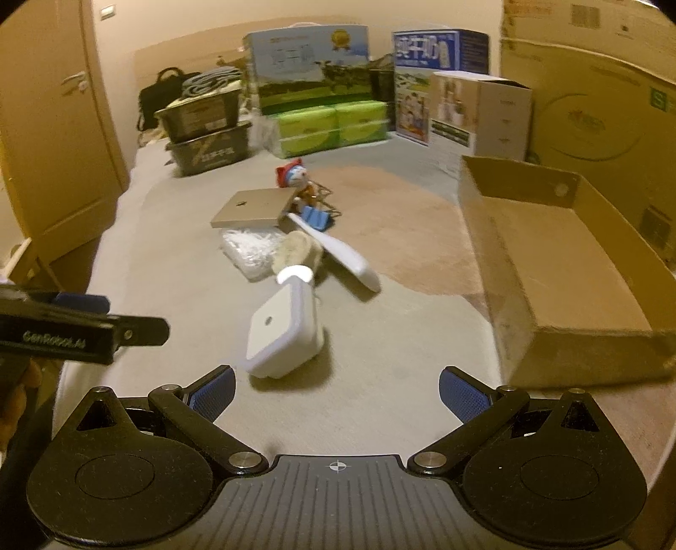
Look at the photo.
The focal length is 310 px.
viewer distance to the point at (383, 281) ... 30.6 cm
additional distance the open cardboard box at (566, 271) beyond the night light at (285, 334) ... 9.8 cm
closest between the point at (446, 269) and the point at (547, 319) ... The point at (547, 319)
